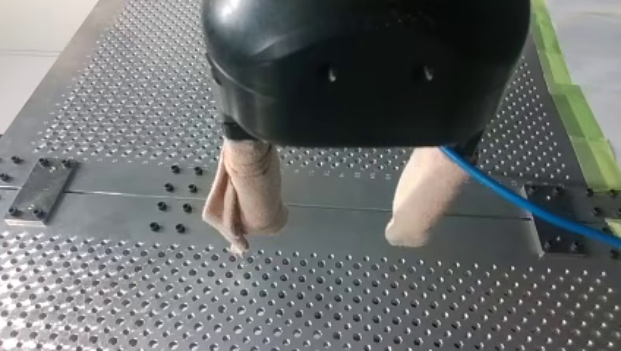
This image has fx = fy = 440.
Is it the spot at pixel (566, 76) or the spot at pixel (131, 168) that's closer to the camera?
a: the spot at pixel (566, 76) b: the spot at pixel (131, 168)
b

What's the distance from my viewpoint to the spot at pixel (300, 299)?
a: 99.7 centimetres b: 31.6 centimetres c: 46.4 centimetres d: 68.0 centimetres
c

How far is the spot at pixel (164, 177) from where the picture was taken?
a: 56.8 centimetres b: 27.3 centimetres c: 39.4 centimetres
a

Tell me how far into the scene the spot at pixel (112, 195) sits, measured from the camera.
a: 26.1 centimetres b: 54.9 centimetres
b

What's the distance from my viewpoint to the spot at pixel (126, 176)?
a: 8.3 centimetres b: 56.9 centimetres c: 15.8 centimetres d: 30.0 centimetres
b

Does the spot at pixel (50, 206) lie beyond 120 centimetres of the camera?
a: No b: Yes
a

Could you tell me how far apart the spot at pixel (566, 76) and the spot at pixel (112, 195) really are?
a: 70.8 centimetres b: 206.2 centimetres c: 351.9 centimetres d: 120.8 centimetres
a

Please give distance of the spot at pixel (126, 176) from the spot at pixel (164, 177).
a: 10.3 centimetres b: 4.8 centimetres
b

